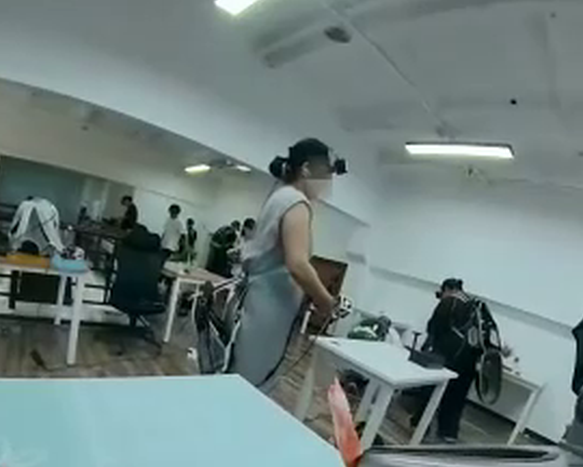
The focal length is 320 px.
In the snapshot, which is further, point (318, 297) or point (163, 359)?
point (163, 359)

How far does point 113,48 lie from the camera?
2.67 m

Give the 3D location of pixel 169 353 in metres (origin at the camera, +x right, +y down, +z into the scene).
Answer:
(-1.055, 0.997, 2.550)

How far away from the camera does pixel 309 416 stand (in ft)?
7.11

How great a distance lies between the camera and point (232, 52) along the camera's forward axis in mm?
3482

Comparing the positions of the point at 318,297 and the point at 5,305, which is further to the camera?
the point at 5,305

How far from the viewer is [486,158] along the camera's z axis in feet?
13.38

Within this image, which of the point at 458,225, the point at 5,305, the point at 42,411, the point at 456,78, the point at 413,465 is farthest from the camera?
the point at 458,225

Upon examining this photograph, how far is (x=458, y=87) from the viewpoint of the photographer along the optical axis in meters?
3.29

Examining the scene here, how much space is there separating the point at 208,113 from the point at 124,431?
337.2cm

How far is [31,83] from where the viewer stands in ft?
7.35

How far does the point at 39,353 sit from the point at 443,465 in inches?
99.83

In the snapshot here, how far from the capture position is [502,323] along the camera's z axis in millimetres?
3801

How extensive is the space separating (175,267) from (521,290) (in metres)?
4.13

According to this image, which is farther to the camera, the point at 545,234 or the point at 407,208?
the point at 407,208

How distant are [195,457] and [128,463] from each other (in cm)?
11.8

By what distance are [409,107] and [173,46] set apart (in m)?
2.57

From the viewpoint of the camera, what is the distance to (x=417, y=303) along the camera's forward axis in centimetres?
459.1

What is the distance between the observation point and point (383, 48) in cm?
316.1

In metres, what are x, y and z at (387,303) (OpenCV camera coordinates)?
(1.476, 1.010, 4.860)

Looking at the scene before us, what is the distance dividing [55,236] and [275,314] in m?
1.61

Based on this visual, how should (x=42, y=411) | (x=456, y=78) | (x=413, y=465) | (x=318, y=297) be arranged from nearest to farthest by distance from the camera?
(x=413, y=465)
(x=42, y=411)
(x=318, y=297)
(x=456, y=78)

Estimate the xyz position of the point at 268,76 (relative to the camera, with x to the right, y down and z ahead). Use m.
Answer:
(-0.229, -1.816, 3.839)
